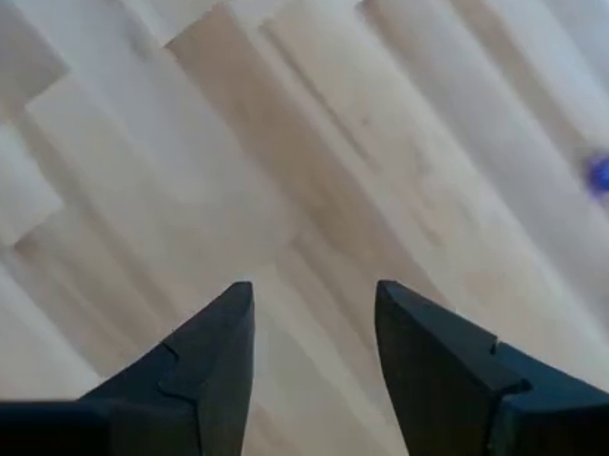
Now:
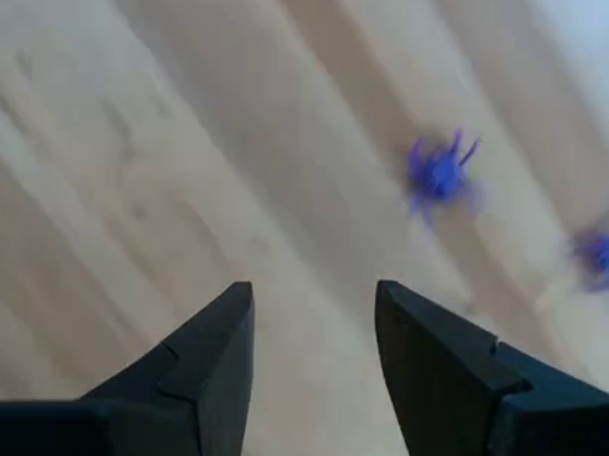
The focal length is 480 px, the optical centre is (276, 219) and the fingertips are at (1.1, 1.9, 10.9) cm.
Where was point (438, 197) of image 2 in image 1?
[607, 189]
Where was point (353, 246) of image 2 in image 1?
[555, 224]
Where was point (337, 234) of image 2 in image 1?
[545, 217]
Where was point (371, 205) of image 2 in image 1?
[564, 197]
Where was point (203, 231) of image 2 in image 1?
[466, 215]
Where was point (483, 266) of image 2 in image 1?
out of view
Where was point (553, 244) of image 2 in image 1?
out of view
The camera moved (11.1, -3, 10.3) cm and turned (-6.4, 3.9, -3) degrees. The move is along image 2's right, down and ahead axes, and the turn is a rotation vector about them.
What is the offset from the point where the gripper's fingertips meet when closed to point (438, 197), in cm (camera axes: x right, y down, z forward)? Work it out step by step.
In image 1: (607, 189)
Lens distortion: small
With the camera's turn undone = (607, 189) rotated by (6.4, -3.9, 3) degrees = (567, 153)
Disparity in x = 567 − 438 = 129 px
Pixels from centre = 567 − 276 = 291 px
Depth = (focal length × move right − pixels from centre × move ahead) / disparity = (480 × 11.1 − 291 × 10.3) / 129 = (5328 − 2997.3) / 129 = 2330.7 / 129 = 18.1 cm
Right of the camera = (x − centre x) × depth / focal length = (438 − 276) × 18.1 / 480 = 6.1 cm
Down from the camera = (y − centre y) × depth / focal length = (197 − 219) × 18.1 / 480 = -0.8 cm
Offset = (right, down, depth) − fingertips = (6.1, -0.8, 18.1) − (1.1, 1.9, 10.9) = (5.0, -2.7, 7.2) cm
Between the fingers? no
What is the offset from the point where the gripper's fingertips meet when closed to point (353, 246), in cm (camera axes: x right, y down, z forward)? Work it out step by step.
In image 1: (555, 224)
Lens distortion: small
With the camera's turn undone = (555, 224) rotated by (6.4, -3.9, 3) degrees = (514, 184)
Disparity in x = 514 − 353 = 161 px
Pixels from centre = 514 − 276 = 238 px
Depth = (focal length × move right − pixels from centre × move ahead) / disparity = (480 × 11.1 − 238 × 10.3) / 161 = (5328 − 2451.4) / 161 = 2876.6 / 161 = 17.9 cm
Right of the camera = (x − centre x) × depth / focal length = (353 − 276) × 17.9 / 480 = 2.9 cm
Down from the camera = (y − centre y) × depth / focal length = (246 − 219) × 17.9 / 480 = 1.0 cm
Offset = (right, down, depth) − fingertips = (2.9, 1.0, 17.9) − (1.1, 1.9, 10.9) = (1.8, -0.9, 7.0) cm
Between the fingers? no
